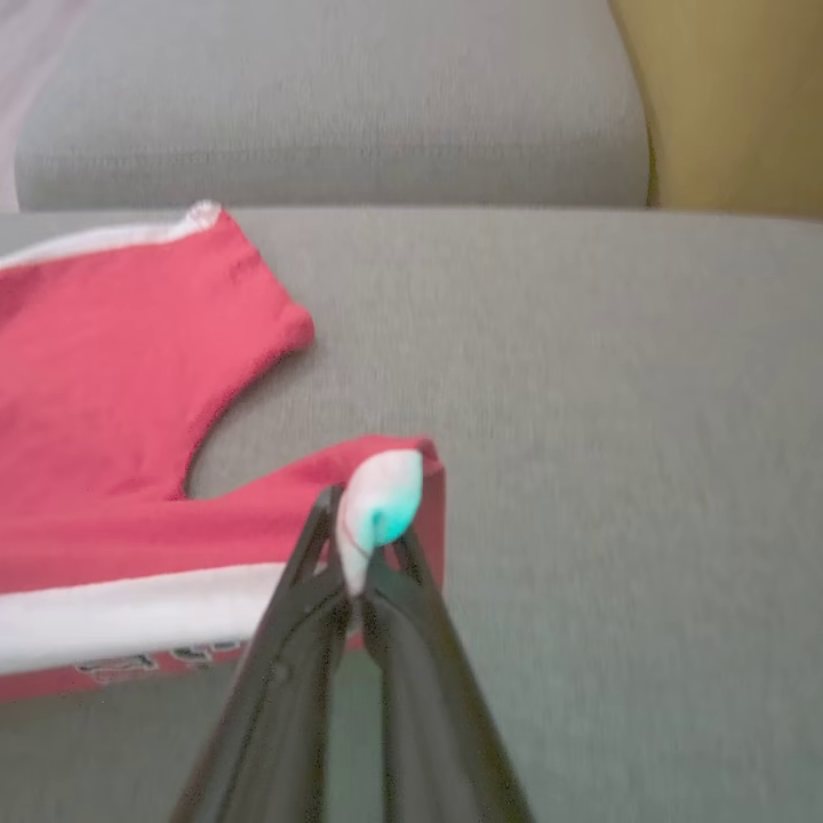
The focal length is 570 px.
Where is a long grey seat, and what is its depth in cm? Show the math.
Location: (245, 101)
Edge pixels: (35, 105), (641, 100)
Apparent size = √((641 - 35)² + (105 - 100)²) = 606 px
Actual size ≈ 51.9 cm
Distance from the camera = focal length · actual size / apparent size = 570 · 51.9 / 606 = 48.8 cm
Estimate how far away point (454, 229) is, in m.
0.340
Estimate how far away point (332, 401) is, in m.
0.262
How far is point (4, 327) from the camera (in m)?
0.286
